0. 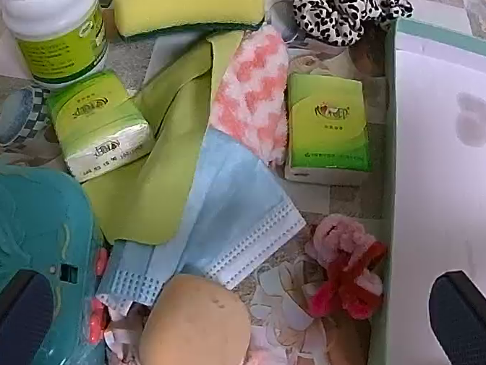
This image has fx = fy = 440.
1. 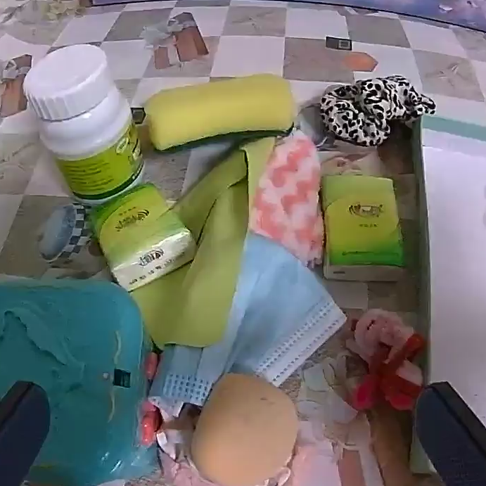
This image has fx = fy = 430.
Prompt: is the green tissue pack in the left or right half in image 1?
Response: right

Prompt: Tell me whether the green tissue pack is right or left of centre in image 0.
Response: left

